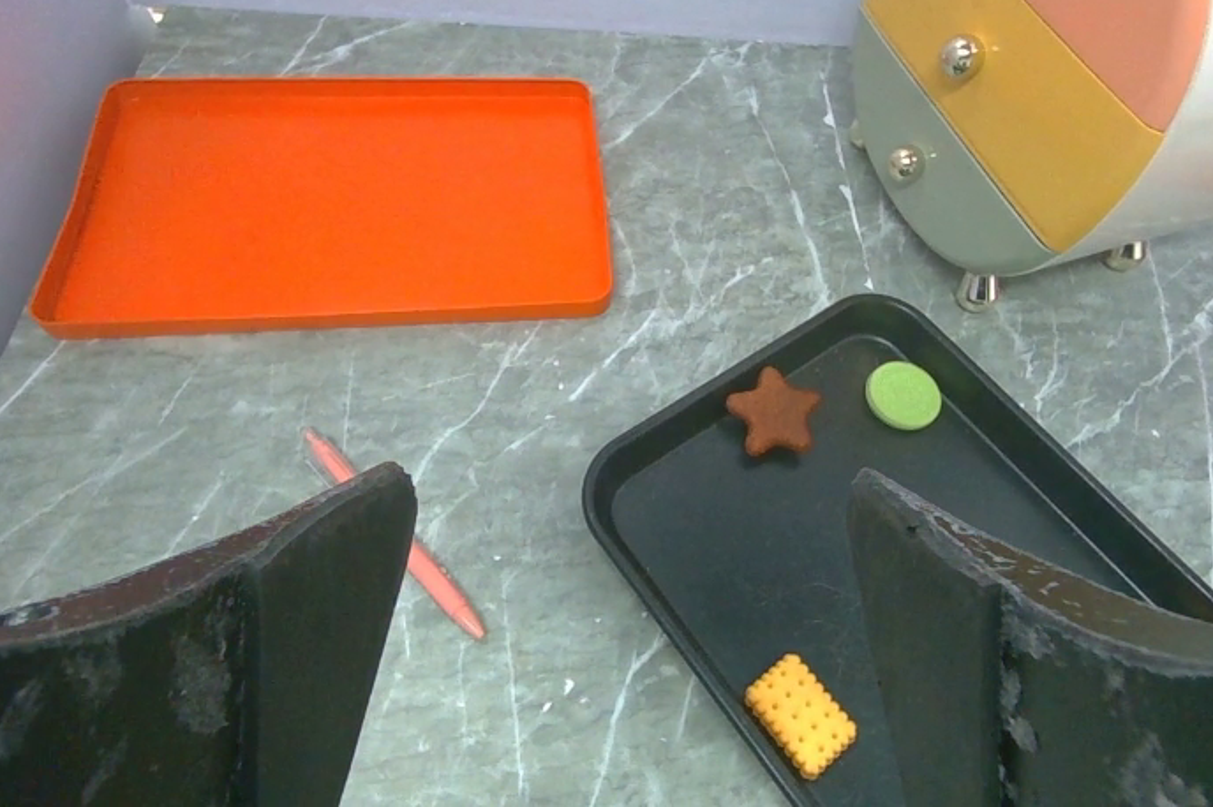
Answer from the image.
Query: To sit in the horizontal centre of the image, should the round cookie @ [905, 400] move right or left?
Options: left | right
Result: left
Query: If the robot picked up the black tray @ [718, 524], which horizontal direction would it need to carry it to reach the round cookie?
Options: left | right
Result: right
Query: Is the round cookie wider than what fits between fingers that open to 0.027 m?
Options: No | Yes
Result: Yes
